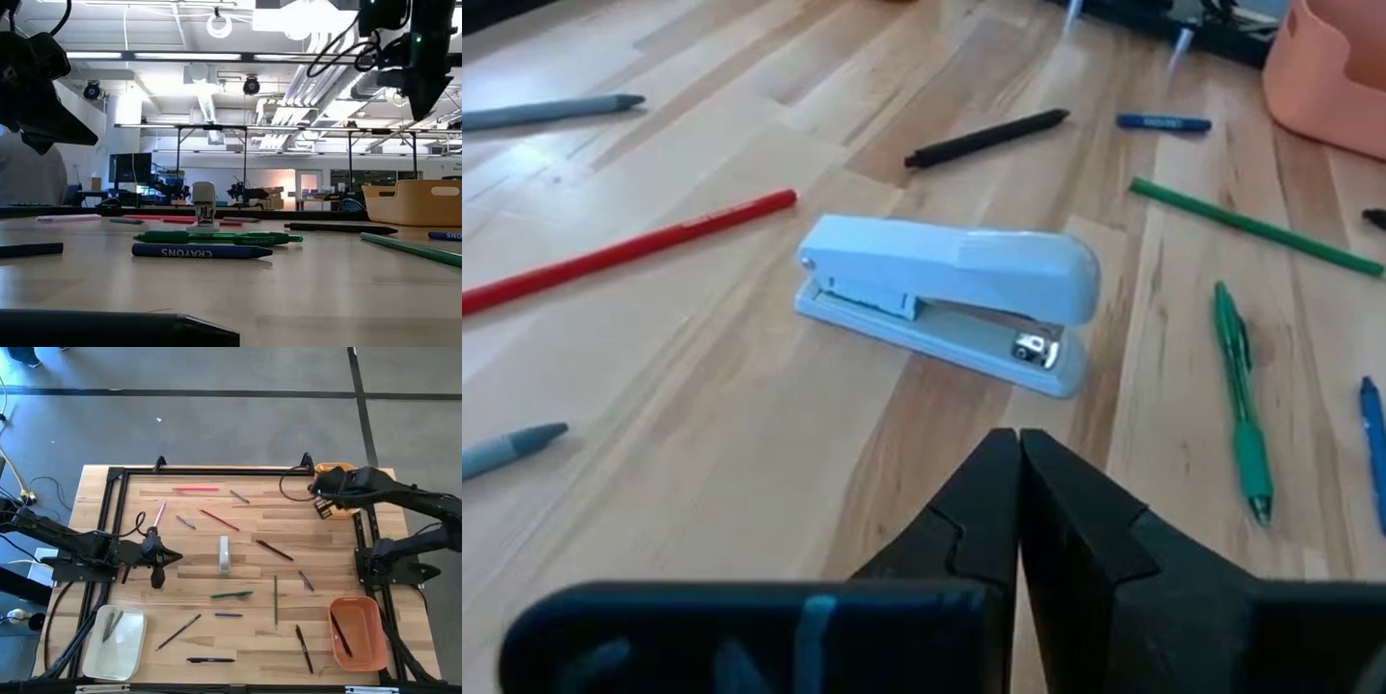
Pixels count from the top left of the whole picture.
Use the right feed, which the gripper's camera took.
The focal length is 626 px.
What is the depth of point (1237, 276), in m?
0.343
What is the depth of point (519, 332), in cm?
22.8
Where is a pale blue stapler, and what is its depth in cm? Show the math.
Location: (949, 290)
Edges: (801, 264), (1090, 322)
Span in the image = √((1090 − 801)² + (322 − 264)²) = 295 px
Actual span ≈ 11.5 cm
Distance from the camera = focal length × actual span ÷ span in the image = 626 × 11.5 ÷ 295 = 24.4 cm
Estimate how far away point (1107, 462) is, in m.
0.241
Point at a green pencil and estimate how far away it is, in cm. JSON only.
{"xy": [1265, 231], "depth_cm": 37.6}
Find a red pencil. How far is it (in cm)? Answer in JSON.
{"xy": [584, 260], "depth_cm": 25.3}
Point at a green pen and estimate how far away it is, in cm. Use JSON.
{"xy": [1241, 394], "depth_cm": 27.5}
